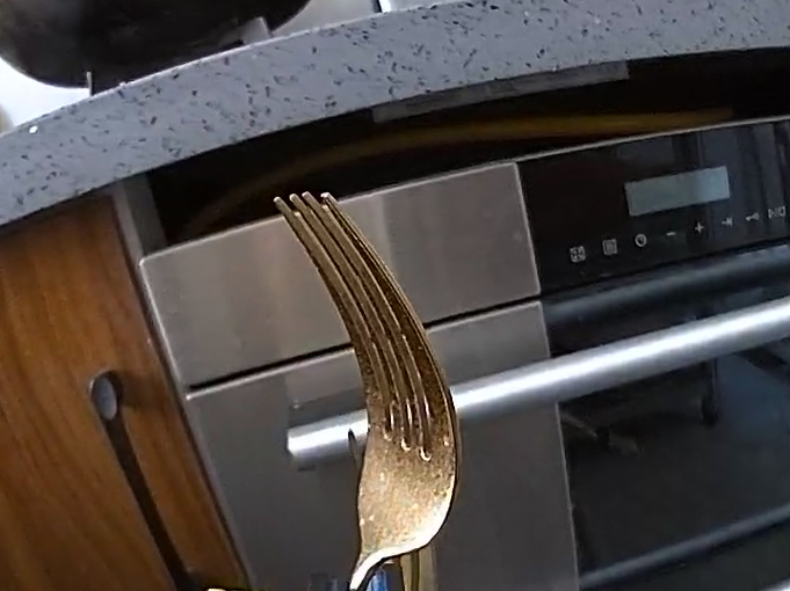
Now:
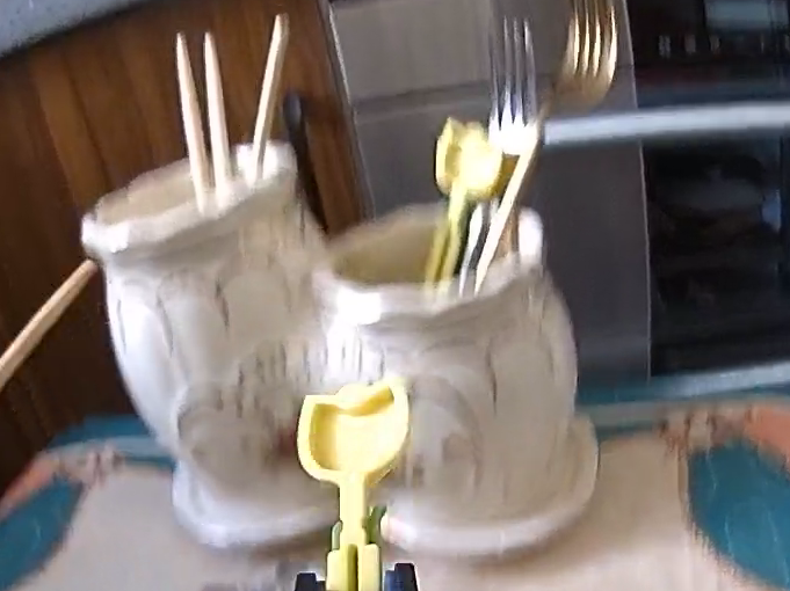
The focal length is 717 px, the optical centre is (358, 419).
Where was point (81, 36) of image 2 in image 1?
out of view
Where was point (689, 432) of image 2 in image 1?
out of view
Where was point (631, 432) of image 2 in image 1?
out of view
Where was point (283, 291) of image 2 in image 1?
out of view
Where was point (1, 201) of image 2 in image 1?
out of view
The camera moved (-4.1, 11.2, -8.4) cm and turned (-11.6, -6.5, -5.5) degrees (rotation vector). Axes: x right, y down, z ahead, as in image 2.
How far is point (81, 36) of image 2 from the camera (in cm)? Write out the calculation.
In image 1: out of view, so can't triangulate
Depth ≈ 42.4 cm
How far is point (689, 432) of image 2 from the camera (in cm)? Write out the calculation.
In image 1: out of view, so can't triangulate
Depth ≈ 30.1 cm
